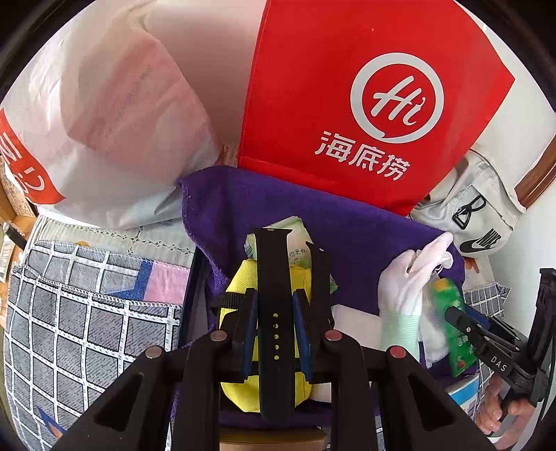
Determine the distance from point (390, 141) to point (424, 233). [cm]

Roughly 15.7 centimeters.

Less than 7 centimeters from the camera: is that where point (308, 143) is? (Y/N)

N.

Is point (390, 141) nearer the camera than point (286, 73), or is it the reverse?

Point (286, 73).

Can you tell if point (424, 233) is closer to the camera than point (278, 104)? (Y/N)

N.

